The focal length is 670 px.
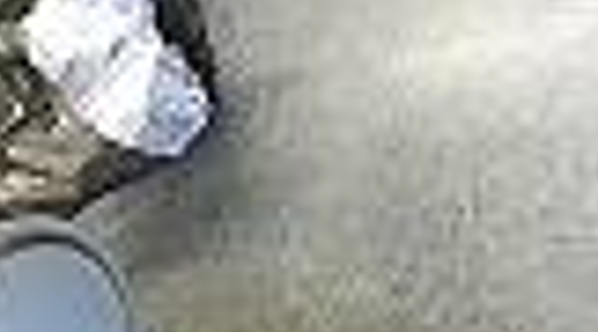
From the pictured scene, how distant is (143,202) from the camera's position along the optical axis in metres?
0.78

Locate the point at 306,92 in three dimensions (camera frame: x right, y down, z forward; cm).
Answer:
(0.6, -7.1, 66.0)

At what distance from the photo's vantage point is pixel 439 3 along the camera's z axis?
594 mm

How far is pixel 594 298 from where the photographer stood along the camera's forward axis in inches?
20.12

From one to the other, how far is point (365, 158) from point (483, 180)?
0.11m

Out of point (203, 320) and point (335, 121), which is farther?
point (203, 320)

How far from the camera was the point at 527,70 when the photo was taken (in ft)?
1.81

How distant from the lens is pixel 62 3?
58.4cm

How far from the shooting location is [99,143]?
0.60 metres

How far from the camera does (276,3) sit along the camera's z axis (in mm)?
685

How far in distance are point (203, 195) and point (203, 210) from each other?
0.02 meters

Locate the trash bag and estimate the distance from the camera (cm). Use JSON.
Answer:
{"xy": [11, 151], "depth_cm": 60.7}

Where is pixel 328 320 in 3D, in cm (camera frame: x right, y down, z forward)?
(2.7, 14.7, 63.0)

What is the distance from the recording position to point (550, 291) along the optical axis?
0.53 m

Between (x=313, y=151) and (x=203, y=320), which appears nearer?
(x=313, y=151)

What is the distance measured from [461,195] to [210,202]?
10.75 inches

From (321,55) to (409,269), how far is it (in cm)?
21.9

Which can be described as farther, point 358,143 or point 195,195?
point 195,195
